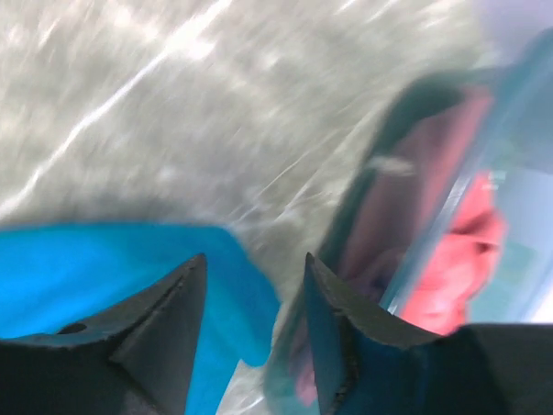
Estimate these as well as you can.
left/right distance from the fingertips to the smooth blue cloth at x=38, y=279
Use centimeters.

left 9.7

